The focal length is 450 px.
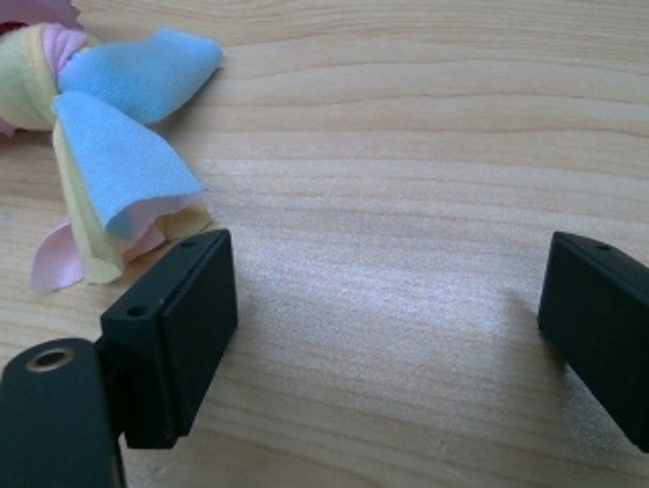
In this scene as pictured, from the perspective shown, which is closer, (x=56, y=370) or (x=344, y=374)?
(x=56, y=370)

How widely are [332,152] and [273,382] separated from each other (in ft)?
0.210

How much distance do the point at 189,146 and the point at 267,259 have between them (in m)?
0.044

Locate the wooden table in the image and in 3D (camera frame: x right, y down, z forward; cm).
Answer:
(451,122), at (3.7, -3.6, 12.9)

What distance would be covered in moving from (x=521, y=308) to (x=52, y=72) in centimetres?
12.0

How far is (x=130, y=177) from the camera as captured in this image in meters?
0.091

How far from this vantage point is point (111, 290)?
10.9 cm

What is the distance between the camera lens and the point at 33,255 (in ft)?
0.379

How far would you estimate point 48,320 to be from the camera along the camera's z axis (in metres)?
0.107

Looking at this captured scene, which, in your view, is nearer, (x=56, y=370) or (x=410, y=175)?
(x=56, y=370)

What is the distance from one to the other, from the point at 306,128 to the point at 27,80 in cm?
6.7

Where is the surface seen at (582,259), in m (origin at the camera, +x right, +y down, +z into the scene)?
(0.045, 0.003, 0.075)

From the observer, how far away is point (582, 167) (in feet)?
0.389

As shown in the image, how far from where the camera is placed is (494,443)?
8.8 centimetres

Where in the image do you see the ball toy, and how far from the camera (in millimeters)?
(72, 103), 99 millimeters

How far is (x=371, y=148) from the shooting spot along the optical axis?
0.126 metres

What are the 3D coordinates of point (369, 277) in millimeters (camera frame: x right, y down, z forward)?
(11, 8, 107)

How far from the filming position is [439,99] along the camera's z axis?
13.3 centimetres

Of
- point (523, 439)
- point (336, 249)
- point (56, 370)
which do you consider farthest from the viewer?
point (336, 249)
